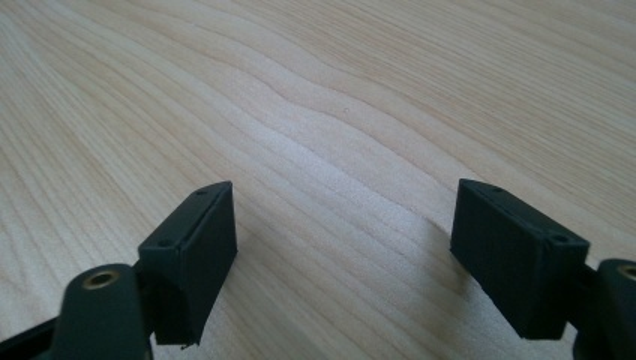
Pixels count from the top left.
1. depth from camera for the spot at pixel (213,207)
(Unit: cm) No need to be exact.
8 cm.
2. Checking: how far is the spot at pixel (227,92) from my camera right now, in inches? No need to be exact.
Roughly 5 in from the viewpoint.
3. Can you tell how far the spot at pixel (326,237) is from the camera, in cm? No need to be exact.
11 cm, roughly.
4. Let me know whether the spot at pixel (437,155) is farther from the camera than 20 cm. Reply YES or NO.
NO
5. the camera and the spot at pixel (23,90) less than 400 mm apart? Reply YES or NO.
YES
